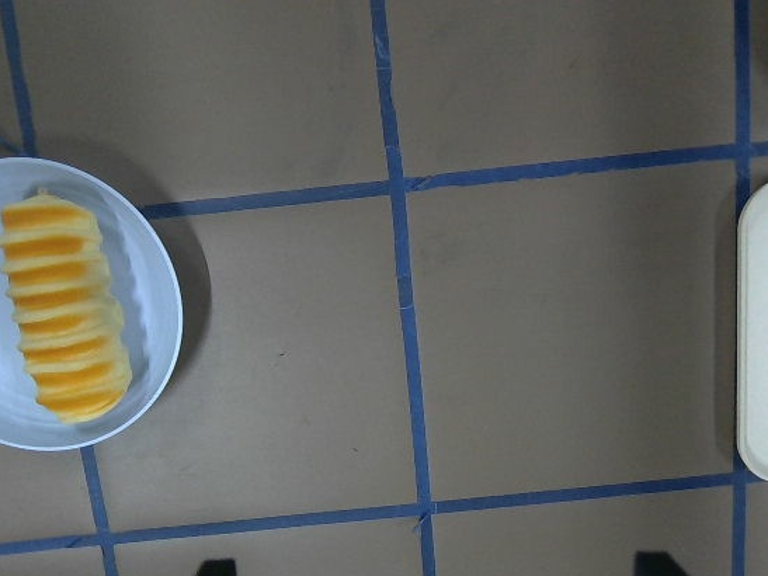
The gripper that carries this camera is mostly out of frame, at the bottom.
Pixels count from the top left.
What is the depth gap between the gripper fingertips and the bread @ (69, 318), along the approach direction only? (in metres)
0.267 metres
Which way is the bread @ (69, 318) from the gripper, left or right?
left
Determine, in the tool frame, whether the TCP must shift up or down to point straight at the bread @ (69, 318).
up
